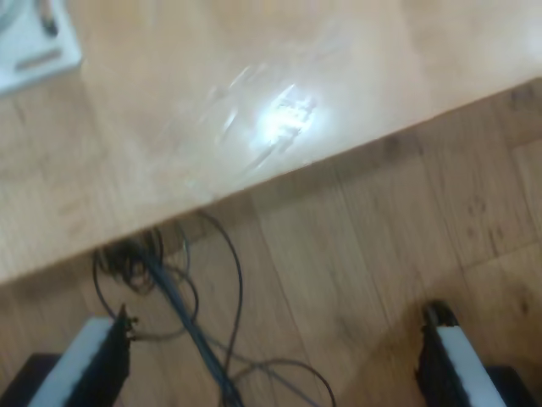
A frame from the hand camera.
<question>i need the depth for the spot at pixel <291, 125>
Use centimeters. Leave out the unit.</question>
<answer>29.3</answer>
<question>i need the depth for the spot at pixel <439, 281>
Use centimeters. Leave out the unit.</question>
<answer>93.4</answer>
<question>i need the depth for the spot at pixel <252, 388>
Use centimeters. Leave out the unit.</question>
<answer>89.9</answer>
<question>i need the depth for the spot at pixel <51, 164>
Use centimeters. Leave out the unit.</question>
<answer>27.8</answer>
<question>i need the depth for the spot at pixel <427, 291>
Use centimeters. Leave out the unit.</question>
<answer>93.2</answer>
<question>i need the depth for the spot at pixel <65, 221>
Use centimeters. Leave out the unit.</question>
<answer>28.0</answer>
